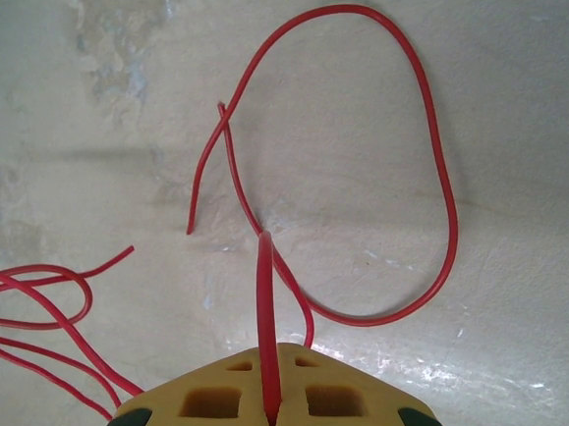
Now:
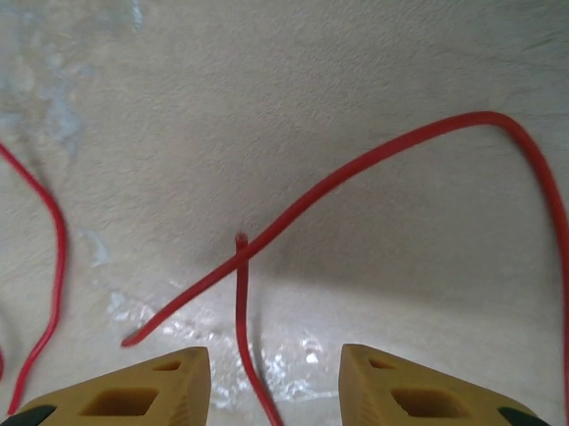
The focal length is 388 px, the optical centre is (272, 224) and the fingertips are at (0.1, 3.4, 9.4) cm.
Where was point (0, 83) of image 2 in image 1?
[107, 70]
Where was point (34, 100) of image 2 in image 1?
[123, 75]
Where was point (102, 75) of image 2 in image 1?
[155, 50]
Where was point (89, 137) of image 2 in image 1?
[150, 88]
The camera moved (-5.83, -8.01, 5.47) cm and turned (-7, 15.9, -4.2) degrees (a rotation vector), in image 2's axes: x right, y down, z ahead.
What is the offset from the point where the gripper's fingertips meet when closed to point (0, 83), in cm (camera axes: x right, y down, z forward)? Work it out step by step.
Same point in image 1: (107, 70)
Lens distortion: small
Without the rotation = (107, 70) rotated by (7, -15.9, 4.2) degrees = (-42, -44)
Disparity in y = -44 - 83 = -127 px
Pixels from centre = -44 - 224 = -268 px
Depth = (focal length * move down - pixels from centre * move ahead) / disparity = (388 * (-8.01) - (-268) * 5.47) / (-127) = (-3107.88 - (-1465.96)) / (-127) = -1641.92 / (-127) = 12.9 cm
Right of the camera: about -9.2 cm
Down from the camera: about -4.7 cm
From the fingertips = (right, down, depth) - fingertips = (-9.2, -4.7, 12.9) - (0.1, 3.4, 9.4) = (-9.3, -8.1, 3.5) cm
Would closing now pinch that exact spot? no
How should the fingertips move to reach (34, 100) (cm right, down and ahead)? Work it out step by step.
Same point in image 1: (123, 75)
Lens distortion: small
Without the rotation = (123, 75) rotated by (7, -15.9, 4.2) degrees = (-18, -32)
Disparity in y = -32 - 100 = -132 px
Pixels from centre = -32 - 224 = -256 px
Depth = (focal length * move down - pixels from centre * move ahead) / disparity = (388 * (-8.01) - (-256) * 5.47) / (-132) = (-3107.88 - (-1400.32)) / (-132) = -1707.56 / (-132) = 12.9 cm
Right of the camera = (x - centre x) * depth / focal length = (34 - 272) * 12.9 / 388 = -7.9 cm
Down from the camera = (y - centre y) * depth / focal length = (100 - 224) * 12.9 / 388 = -4.1 cm
From the fingertips = (right, down, depth) - fingertips = (-7.9, -4.1, 12.9) - (0.1, 3.4, 9.4) = (-8.0, -7.5, 3.5) cm
Would closing now pinch that exact spot? no
